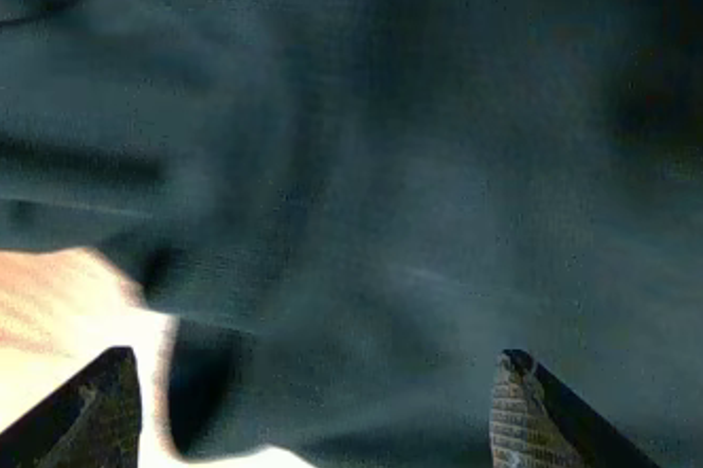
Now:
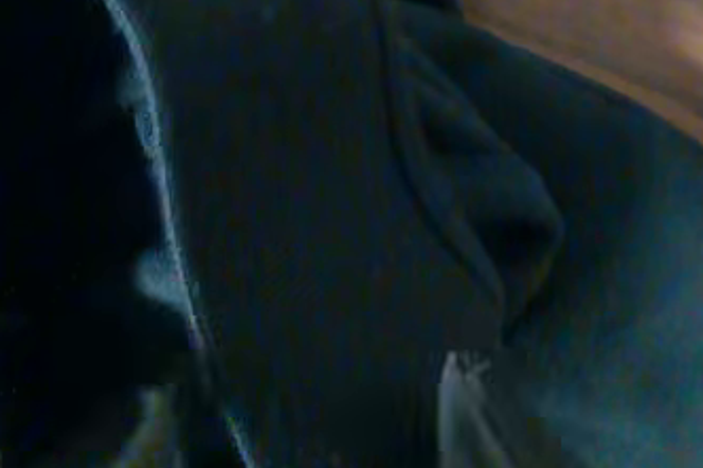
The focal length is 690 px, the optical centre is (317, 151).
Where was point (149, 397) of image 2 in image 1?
on the gripper
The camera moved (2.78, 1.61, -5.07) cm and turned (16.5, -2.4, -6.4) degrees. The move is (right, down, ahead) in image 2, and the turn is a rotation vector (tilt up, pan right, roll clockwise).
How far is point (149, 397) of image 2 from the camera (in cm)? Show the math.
Match in image 1: it moves with the camera, so can't triangulate
Depth: about 7.7 cm
